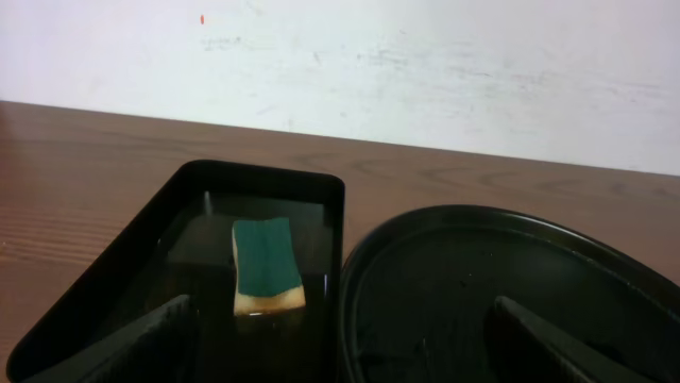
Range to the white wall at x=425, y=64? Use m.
0.563 m
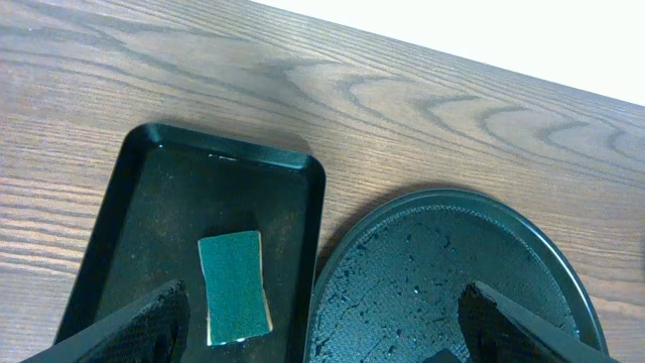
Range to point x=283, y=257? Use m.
0.333 m
